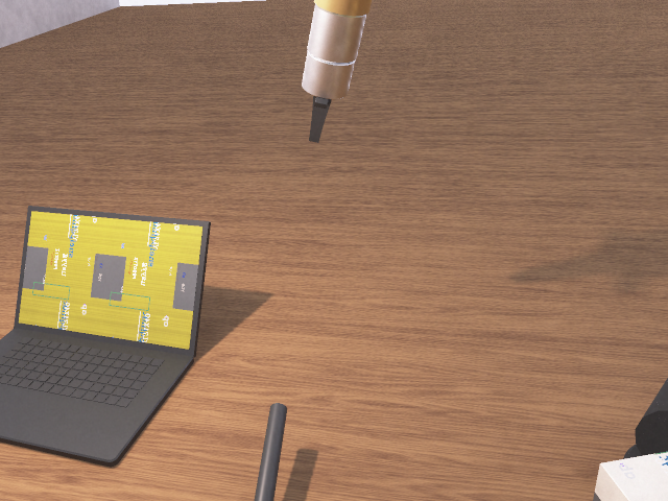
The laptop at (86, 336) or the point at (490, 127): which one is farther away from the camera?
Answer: point at (490, 127)
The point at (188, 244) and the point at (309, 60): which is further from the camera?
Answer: point at (188, 244)
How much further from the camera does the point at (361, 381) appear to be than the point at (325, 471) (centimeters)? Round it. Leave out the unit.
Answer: 15
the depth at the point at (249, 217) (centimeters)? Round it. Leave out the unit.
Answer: 150
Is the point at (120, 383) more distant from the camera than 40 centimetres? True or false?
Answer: True
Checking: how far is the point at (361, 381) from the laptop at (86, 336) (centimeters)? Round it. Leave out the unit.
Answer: 46
